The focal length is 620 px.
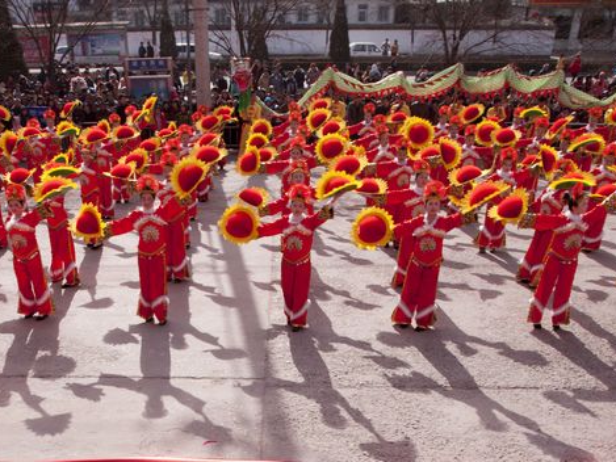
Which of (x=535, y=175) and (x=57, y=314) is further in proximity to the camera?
(x=535, y=175)

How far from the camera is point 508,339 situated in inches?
277

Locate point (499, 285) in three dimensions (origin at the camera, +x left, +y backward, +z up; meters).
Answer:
(-2.55, -8.56, -0.73)

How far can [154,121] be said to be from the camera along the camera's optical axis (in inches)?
611

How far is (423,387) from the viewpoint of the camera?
19.8 feet

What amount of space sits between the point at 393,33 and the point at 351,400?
3245 cm

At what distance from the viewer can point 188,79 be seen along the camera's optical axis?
22.7 m

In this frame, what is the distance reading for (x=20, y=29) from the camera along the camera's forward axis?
28296mm

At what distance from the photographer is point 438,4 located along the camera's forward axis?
2539 centimetres

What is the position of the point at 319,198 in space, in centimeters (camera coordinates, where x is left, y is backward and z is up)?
(-11, -664, 34)

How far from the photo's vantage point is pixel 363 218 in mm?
6280

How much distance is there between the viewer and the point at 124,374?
6.11 metres

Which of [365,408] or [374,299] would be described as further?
[374,299]

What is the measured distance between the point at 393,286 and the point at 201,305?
255 cm

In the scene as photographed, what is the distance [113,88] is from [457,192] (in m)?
16.0

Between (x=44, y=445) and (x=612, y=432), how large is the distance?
4.76 metres

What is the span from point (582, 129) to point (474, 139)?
4050mm

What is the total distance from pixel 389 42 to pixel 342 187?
98.2ft

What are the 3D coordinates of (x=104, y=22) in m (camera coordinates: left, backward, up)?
(11.27, -33.73, 11.49)

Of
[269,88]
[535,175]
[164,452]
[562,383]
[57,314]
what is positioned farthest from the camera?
[269,88]

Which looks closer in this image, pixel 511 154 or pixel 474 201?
pixel 474 201

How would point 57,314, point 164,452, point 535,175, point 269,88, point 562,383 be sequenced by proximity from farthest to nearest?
point 269,88
point 535,175
point 57,314
point 562,383
point 164,452

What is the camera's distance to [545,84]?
1629 cm
